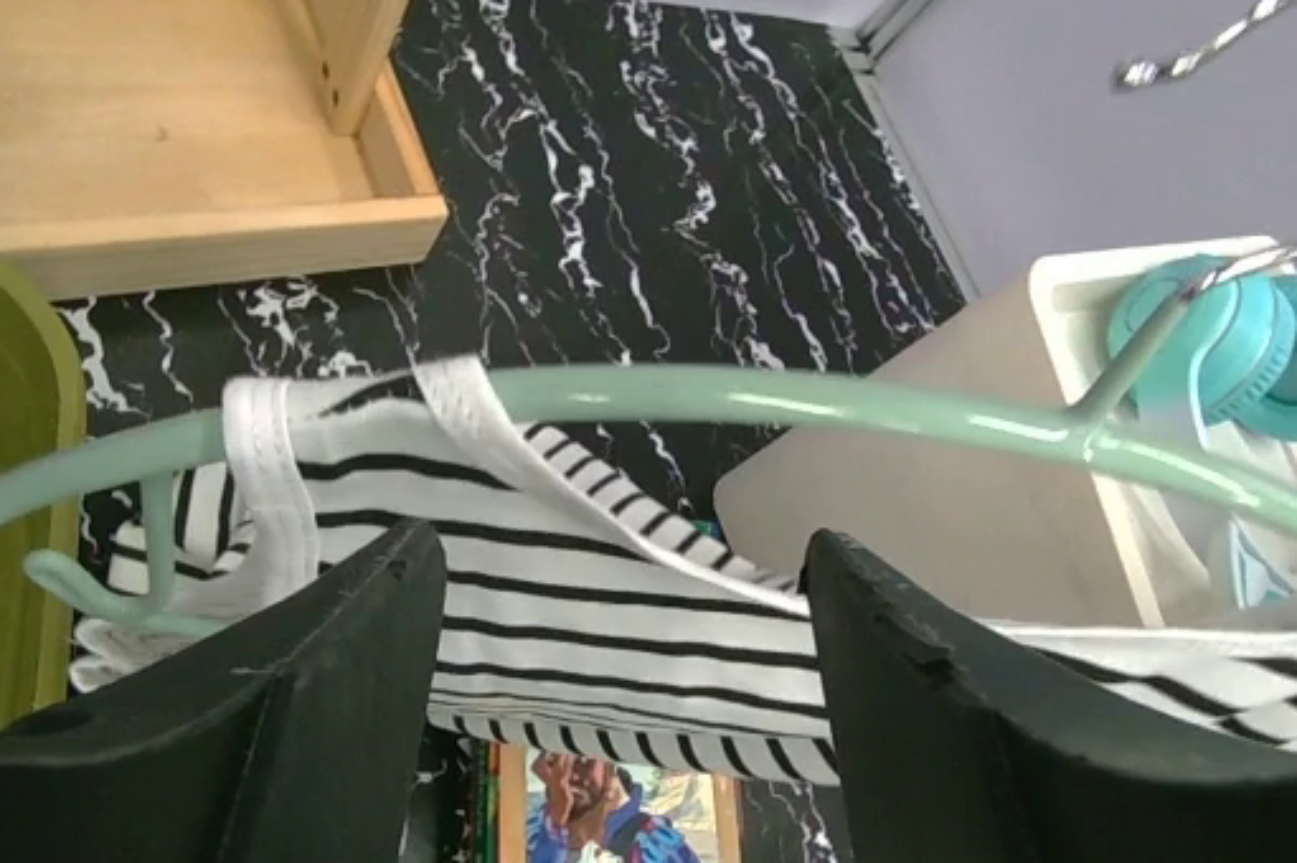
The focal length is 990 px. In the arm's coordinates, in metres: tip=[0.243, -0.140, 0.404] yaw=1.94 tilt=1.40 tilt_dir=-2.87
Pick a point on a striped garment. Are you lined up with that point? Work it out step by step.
Striped garment: pixel (607, 630)
Going straight down, the gripper lands at: (243, 823)
Gap right in the picture ≈ 0.025 m
Gap up in the picture ≈ 0.007 m
Picture right, in the arm's axes = (cos(yaw), sin(yaw)) = (cos(1.94), sin(1.94)) = (-0.361, 0.933)
Picture up, in the arm's axes = (-sin(yaw), cos(yaw)) = (-0.933, -0.361)
Move = gap right * picture right + gap up * picture up = 0.025 * (-0.361, 0.933) + 0.007 * (-0.933, -0.361) = (-0.016, 0.021) m
New position = tip + move = (0.243, -0.140) + (-0.016, 0.021) = (0.227, -0.119) m
Distance to move = sqrt((-0.016)^2 + 0.021^2) = 0.026 m
Lined up (within 0.02 m)? 0.026 >= 0.02, so no
